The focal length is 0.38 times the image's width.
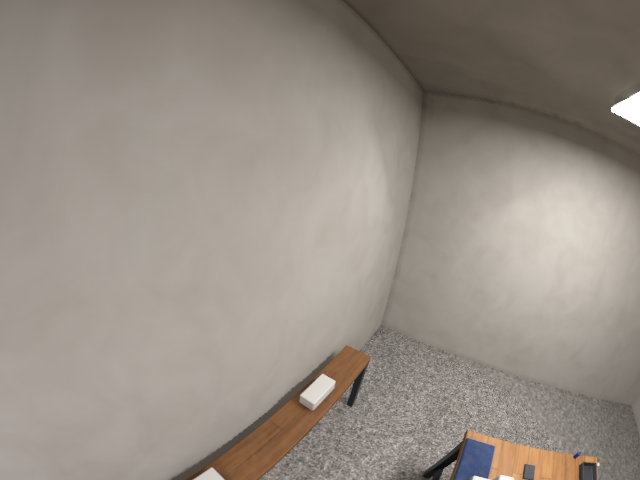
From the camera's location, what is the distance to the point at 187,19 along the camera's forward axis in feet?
1.397

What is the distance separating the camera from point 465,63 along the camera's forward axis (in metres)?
1.299

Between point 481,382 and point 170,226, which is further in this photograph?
point 481,382

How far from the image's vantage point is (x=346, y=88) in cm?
114.6

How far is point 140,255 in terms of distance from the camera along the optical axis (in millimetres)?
575

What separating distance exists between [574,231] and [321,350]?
2.924m

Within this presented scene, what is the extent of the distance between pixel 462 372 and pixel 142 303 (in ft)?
11.091

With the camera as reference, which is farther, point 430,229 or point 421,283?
point 421,283

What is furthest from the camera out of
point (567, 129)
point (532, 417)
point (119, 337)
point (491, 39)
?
point (532, 417)

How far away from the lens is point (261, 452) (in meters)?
1.010

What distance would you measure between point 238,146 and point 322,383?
4.976 feet

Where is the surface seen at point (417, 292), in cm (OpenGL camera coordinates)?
(126.8, -68.3, -295.9)

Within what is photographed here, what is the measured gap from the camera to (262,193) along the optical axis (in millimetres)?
917

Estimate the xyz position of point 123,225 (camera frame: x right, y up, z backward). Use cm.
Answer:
(-53.2, 3.9, -51.2)

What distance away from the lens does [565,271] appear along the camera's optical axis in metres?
1.740

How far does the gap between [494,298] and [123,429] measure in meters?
3.401

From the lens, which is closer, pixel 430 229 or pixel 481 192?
pixel 481 192

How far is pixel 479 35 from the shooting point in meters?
0.860

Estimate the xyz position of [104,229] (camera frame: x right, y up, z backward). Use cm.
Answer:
(-56.6, 2.8, -46.6)

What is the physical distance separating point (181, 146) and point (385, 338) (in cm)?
328.8

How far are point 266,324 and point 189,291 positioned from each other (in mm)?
513

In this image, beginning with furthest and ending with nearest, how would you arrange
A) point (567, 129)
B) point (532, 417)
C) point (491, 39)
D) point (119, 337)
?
point (532, 417), point (567, 129), point (491, 39), point (119, 337)

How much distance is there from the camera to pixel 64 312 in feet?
1.252
